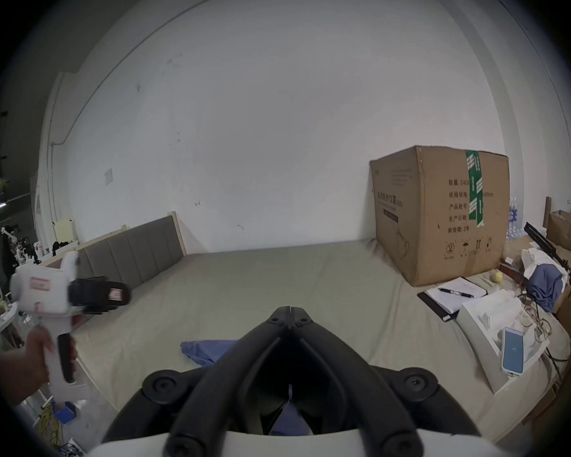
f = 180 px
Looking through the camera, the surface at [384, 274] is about 0.676 metres away.
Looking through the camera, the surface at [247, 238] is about 1.304 metres away.
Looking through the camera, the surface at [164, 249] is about 1.193 metres away.
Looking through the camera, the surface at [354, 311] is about 0.509 metres away.
